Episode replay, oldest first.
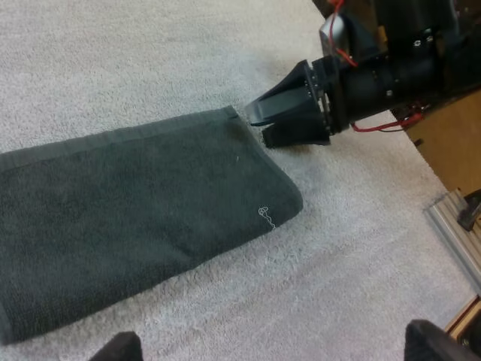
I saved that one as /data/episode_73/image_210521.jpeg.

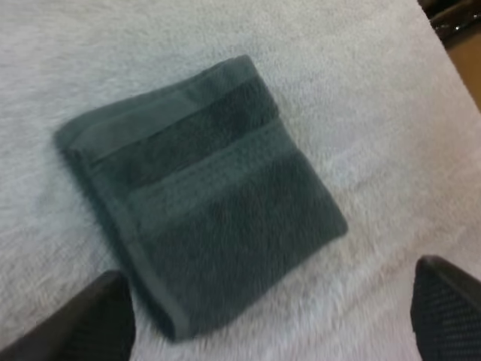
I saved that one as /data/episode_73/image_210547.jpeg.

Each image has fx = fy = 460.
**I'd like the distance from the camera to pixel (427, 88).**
18.9 inches

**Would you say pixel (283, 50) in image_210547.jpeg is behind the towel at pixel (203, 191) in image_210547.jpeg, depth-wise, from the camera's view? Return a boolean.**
true

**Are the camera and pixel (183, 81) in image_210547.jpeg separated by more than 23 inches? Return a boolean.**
false

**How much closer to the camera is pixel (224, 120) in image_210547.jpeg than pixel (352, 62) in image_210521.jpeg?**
3.6 inches

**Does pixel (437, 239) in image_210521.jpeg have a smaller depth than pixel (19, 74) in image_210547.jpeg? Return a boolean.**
false

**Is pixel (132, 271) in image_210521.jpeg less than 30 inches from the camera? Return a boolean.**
true

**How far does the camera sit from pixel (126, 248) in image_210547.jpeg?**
9.7 inches

